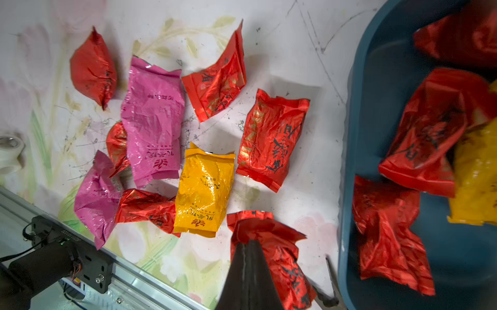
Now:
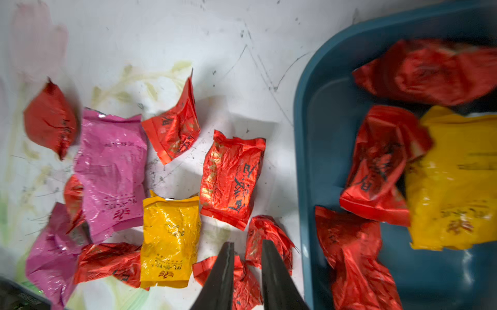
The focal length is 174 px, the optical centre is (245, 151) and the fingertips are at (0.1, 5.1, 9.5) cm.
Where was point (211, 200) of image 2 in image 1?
[249, 159]
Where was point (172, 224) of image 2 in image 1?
[209, 176]
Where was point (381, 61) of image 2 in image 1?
[454, 17]
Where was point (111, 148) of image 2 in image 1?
[153, 99]
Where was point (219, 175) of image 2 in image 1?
[259, 135]
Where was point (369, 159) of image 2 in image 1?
[419, 127]
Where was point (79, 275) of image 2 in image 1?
[119, 216]
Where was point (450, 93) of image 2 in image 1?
out of view
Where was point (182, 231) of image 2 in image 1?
[217, 184]
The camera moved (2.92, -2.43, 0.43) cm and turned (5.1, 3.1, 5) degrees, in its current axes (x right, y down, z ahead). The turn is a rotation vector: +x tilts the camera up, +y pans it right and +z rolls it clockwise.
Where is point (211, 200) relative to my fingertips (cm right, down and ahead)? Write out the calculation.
In image 1: (249, 159)
Lens distortion: small
With the camera's turn undone = (249, 159) rotated by (-5.1, -3.1, -5) degrees = (241, 175)
Shift in x = 241 - 211 = 30 px
Pixels from centre = 241 - 245 = -4 px
Depth = (focal length * move right - pixels from centre * move ahead) / shift = (174 * 2.92 - (-4) * 0.43) / 30 = (508.08 - (-1.72)) / 30 = 509.8 / 30 = 17.0 cm
Right of the camera: about -3.4 cm
Down from the camera: about 4.5 cm
Offset = (right, down, depth) - fingertips = (-3.4, 4.5, 17.0) - (0.1, 5.1, 9.5) = (-3.5, -0.6, 7.5) cm
Is that point where the fingertips would close? no
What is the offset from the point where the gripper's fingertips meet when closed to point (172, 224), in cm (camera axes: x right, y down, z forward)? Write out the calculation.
In image 1: (209, 176)
Lens distortion: small
With the camera's turn undone = (209, 176) rotated by (-5.1, -3.1, -5) degrees = (201, 196)
Shift in x = 201 - 172 = 29 px
Pixels from centre = 201 - 245 = -44 px
Depth = (focal length * move right - pixels from centre * move ahead) / shift = (174 * 2.92 - (-44) * 0.43) / 29 = (508.08 - (-18.92)) / 29 = 527 / 29 = 18.2 cm
Right of the camera: about -7.7 cm
Down from the camera: about 7.1 cm
Offset = (right, down, depth) - fingertips = (-7.7, 7.1, 18.2) - (0.1, 5.1, 9.5) = (-7.8, 2.0, 8.7) cm
Is that point where the fingertips would close? no
